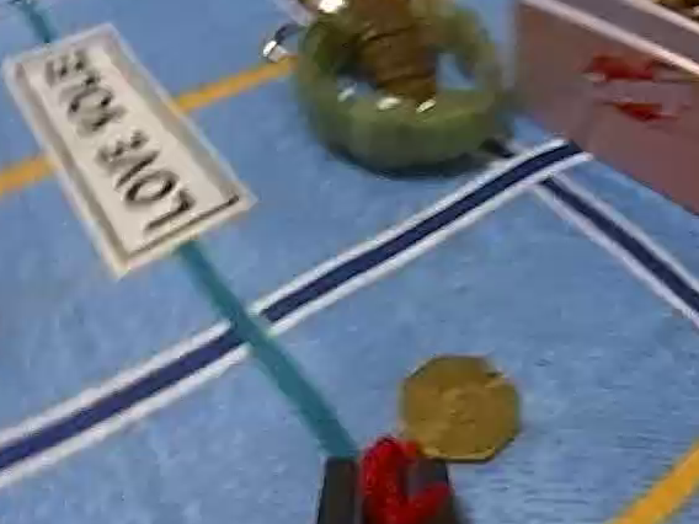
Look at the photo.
Would a gripper starting at the left edge of the image have more or less risk of hitting the gold coin charm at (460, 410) than one at the right edge?
=> less
Which side of the frame, right or left, holds the gold coin charm?
=> right
